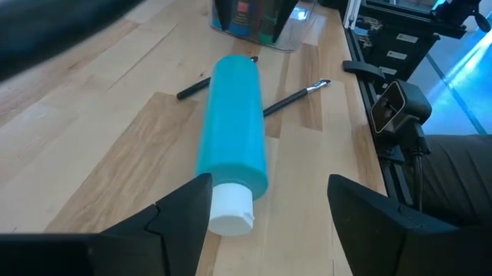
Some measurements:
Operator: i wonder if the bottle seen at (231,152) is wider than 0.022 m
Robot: Yes.
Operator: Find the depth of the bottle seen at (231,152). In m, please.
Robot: 0.158
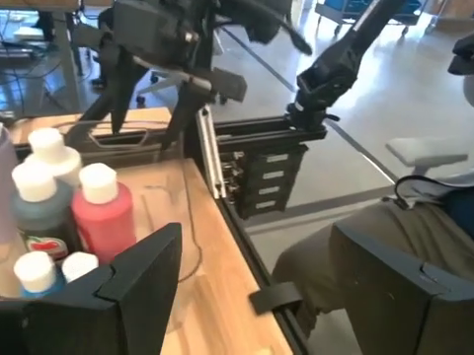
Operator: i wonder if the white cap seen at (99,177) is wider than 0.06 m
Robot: No.
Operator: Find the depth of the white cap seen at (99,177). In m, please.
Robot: 0.255
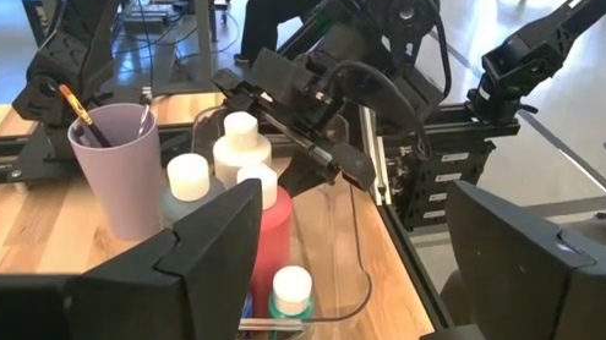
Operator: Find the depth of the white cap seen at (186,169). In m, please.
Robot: 0.275
